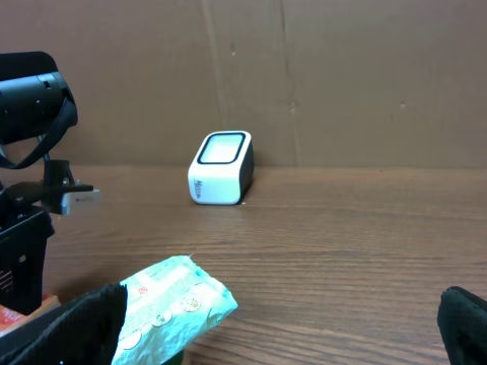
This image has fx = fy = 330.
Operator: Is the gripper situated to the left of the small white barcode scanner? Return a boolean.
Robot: false
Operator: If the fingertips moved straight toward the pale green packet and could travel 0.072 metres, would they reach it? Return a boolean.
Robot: false
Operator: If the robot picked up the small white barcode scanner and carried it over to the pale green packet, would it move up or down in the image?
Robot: down
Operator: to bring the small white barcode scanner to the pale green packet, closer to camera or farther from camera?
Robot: closer
